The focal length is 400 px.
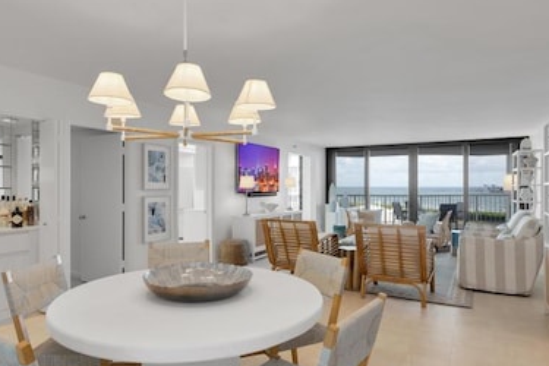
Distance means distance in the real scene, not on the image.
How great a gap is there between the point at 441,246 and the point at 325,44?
19.6 ft

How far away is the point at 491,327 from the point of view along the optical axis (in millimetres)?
3624

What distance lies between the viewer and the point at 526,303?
4.39m

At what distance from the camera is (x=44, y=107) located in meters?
3.74

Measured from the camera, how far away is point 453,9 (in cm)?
245

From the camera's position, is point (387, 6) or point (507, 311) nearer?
point (387, 6)

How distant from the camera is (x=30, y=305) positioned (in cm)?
196

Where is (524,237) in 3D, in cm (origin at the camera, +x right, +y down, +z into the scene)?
(288, 64, 478)

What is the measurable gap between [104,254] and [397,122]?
190 inches

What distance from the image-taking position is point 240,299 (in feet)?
6.04

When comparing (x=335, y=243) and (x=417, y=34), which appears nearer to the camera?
(x=417, y=34)

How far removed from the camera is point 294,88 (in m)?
4.28

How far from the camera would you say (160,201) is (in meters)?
4.89

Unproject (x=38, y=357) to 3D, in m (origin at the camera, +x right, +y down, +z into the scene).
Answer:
(-1.10, 0.81, 1.79)

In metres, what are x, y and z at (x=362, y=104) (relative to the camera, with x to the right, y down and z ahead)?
(1.11, -1.00, 5.19)

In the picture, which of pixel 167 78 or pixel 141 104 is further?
pixel 141 104

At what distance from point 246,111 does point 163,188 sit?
3.05m

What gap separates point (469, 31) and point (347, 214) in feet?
19.5

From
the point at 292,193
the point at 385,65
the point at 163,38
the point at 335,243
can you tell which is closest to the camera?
the point at 163,38

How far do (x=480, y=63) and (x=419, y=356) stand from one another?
2481 mm

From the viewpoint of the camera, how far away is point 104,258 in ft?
15.1

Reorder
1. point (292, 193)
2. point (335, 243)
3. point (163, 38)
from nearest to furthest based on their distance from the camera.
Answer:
point (163, 38)
point (335, 243)
point (292, 193)

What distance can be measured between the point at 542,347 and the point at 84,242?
15.4 ft
